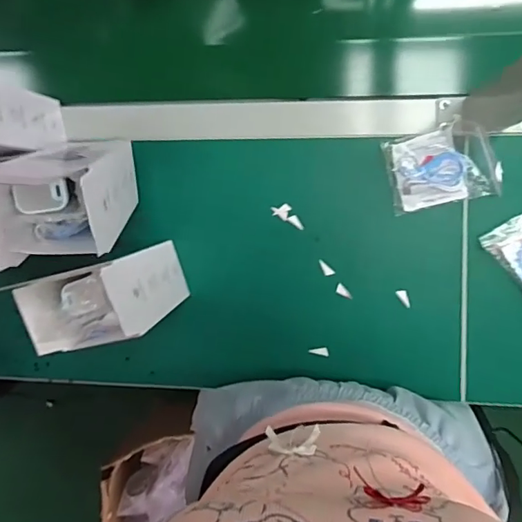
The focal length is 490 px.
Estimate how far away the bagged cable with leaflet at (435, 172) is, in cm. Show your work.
Edges: (390, 175), (494, 153)
Real size ~ 11.6 cm
Apparent size = sqrt((494 - 390)**2 + (175 - 153)**2) = 106 px
Depth = focal length * real size / apparent size = 490 * 11.6 / 106 = 53.6 cm
